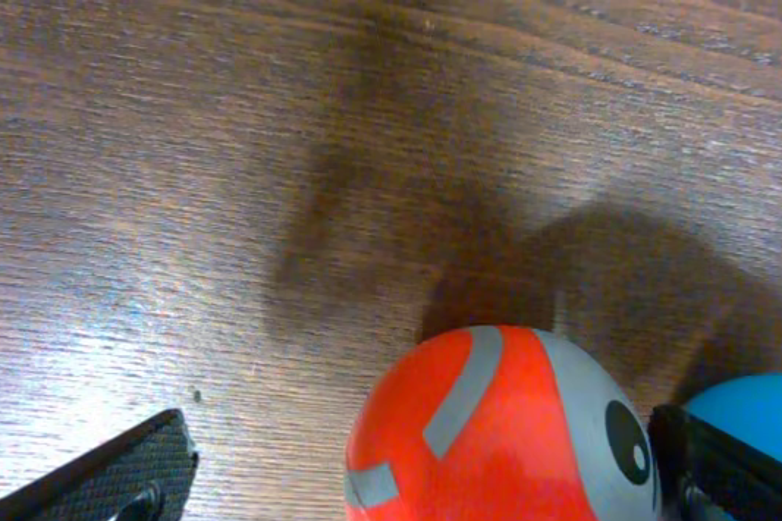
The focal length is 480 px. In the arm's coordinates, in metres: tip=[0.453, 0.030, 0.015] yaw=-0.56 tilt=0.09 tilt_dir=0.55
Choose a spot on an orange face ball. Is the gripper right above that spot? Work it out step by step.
Orange face ball: at (499, 441)
Spot straight below the gripper: (417, 361)
Error right in the picture ≈ 0.012 m
Error up in the picture ≈ 0.013 m, ignoring height (the point only appears below the landing spot because of the viewpoint)
Picture right, in the arm's axes = (cos(yaw), sin(yaw)) = (cos(-0.56), sin(-0.56)) = (0.847, -0.531)
Picture up, in the arm's axes = (-sin(yaw), cos(yaw)) = (0.531, 0.847)
Move = error right × picture right + error up × picture up = 0.012 × (0.847, -0.531) + 0.013 × (0.531, 0.847) = (0.017, 0.005) m
Target = tip + move = (0.453, 0.030) + (0.017, 0.005) = (0.470, 0.035) m
Distance to move = √(0.017² + 0.005²) = 0.018 m
Lined up (within 0.02 m)? 0.018 < 0.02, so yes
